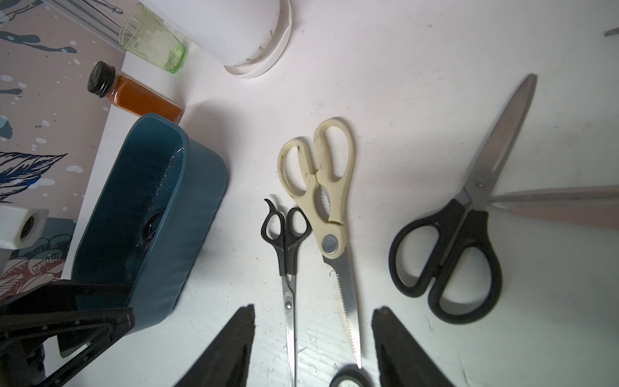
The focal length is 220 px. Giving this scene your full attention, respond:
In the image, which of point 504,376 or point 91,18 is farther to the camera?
point 91,18

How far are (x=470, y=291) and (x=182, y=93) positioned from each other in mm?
451

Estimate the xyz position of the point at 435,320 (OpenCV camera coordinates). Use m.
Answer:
(0.088, 0.082, 0.153)

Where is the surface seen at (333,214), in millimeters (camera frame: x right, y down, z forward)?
(22, 18, 197)

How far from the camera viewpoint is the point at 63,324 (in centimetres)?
15.1

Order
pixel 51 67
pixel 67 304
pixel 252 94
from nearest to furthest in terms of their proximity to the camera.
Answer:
pixel 67 304 → pixel 252 94 → pixel 51 67

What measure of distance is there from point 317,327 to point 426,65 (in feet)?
0.762

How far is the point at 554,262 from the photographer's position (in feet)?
0.434

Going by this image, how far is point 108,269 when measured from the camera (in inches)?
11.42

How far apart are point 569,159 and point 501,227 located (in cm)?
5.5

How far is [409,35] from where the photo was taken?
206mm

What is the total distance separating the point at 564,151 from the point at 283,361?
0.255 metres

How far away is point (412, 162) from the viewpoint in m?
0.181

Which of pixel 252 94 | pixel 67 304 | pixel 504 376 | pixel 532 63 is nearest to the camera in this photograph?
pixel 504 376

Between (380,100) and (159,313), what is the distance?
0.317 metres

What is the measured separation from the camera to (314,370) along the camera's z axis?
0.597 ft

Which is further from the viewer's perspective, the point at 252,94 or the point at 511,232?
the point at 252,94

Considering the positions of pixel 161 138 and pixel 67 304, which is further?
pixel 161 138

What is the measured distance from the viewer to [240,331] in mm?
80

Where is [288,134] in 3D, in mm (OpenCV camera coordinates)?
(-23, -62, 246)

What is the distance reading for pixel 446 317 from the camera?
0.481ft

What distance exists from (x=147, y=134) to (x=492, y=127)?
1.194 feet

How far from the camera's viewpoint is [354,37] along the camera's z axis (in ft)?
0.768
